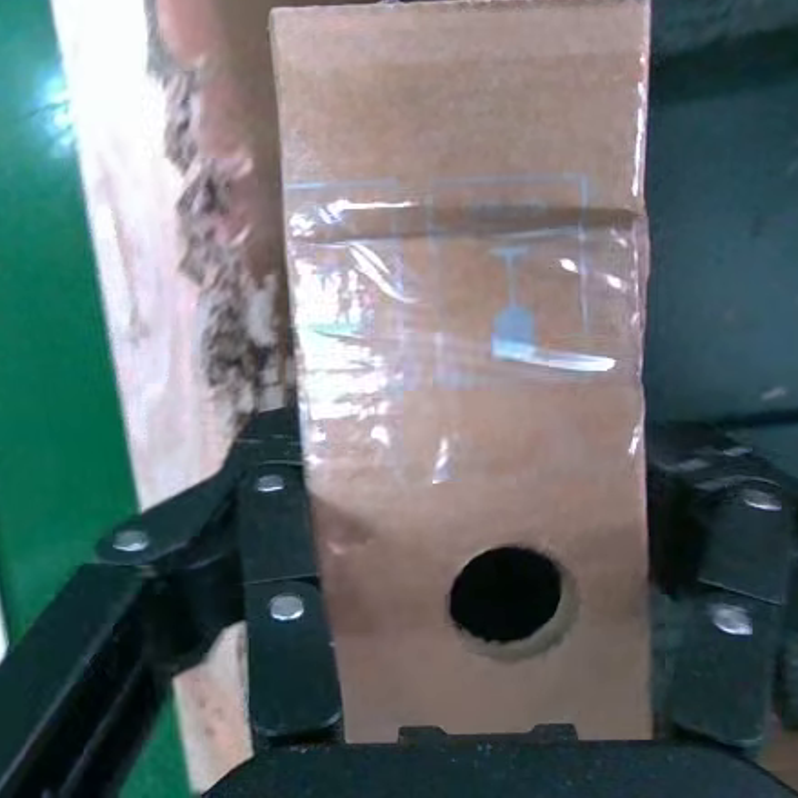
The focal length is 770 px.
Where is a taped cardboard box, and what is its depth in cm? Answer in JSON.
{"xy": [460, 106], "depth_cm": 11.1}
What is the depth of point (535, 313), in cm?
11.6
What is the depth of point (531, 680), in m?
0.126
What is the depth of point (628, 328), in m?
0.116
